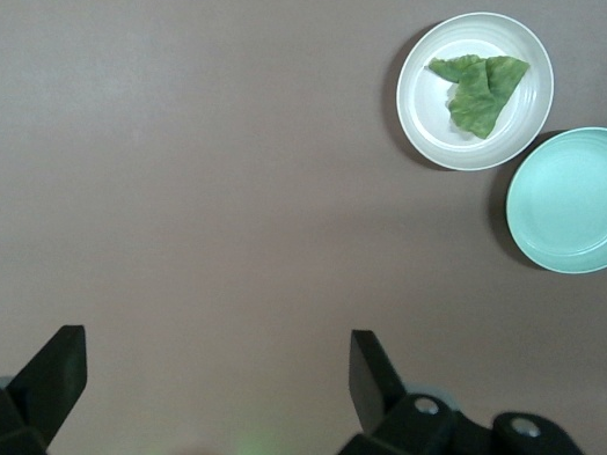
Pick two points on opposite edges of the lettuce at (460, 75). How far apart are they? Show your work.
True size: about 10.8 cm
Edges: (432, 60), (506, 102)
Apparent size = sqrt((506 - 432)^2 + (102 - 60)^2) = 85 px
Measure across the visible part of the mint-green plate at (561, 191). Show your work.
True size: about 18.8 cm
Edges: (560, 134), (560, 271)
Apparent size = 271 - 134 = 137 px
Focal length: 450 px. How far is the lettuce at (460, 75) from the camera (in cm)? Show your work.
Depth = focal length * true size / apparent size = 450 * 10.8 / 85 = 57.2 cm
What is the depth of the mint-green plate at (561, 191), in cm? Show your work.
Depth = focal length * true size / apparent size = 450 * 18.8 / 137 = 61.8 cm
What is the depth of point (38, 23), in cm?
58.4
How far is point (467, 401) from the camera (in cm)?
66.7
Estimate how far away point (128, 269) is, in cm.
64.0
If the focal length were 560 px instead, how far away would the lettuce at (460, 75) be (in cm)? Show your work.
Depth = focal length * true size / apparent size = 560 * 10.8 / 85 = 71.2 cm
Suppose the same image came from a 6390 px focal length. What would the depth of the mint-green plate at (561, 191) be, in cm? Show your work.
Depth = focal length * true size / apparent size = 6390 * 18.8 / 137 = 876.9 cm
